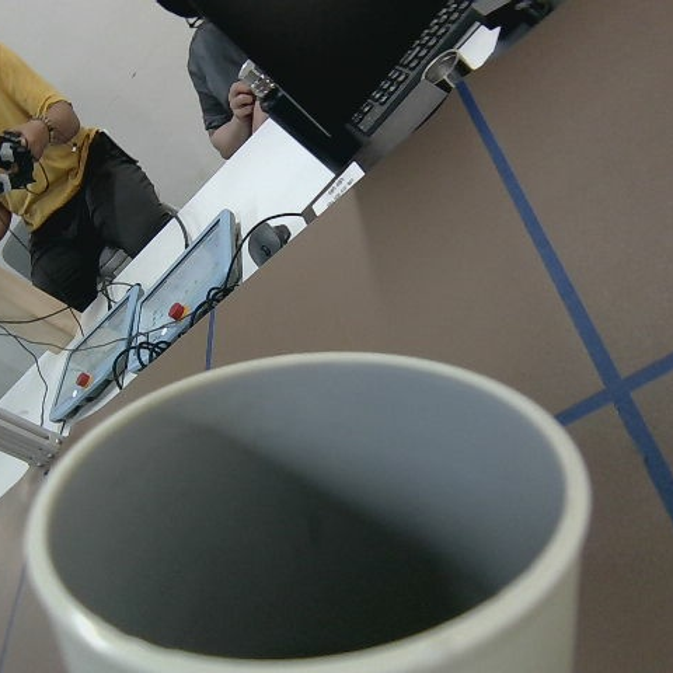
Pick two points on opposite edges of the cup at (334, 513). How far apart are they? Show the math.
True size ≈ 8.7 cm
Opposite edges: (31, 513), (589, 513)
Apparent size = 589 - 31 = 558 px
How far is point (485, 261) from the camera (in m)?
0.501
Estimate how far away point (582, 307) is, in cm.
41.2
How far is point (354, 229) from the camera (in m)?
0.680
